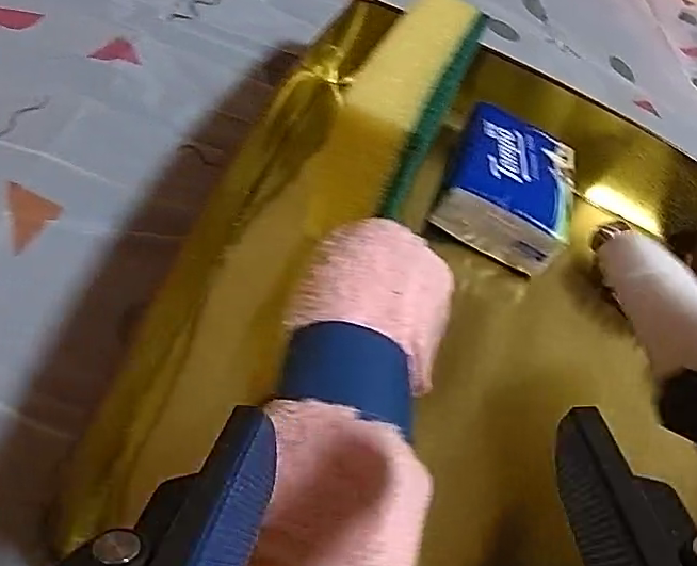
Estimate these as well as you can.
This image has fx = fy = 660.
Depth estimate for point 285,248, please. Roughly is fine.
24 cm

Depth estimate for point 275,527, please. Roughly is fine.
14 cm

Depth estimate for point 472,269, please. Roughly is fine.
26 cm

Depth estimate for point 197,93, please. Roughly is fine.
28 cm

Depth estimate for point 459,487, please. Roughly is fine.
20 cm

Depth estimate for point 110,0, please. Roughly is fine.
30 cm

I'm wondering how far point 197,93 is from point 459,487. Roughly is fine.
20 cm

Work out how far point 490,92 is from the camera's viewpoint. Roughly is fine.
31 cm

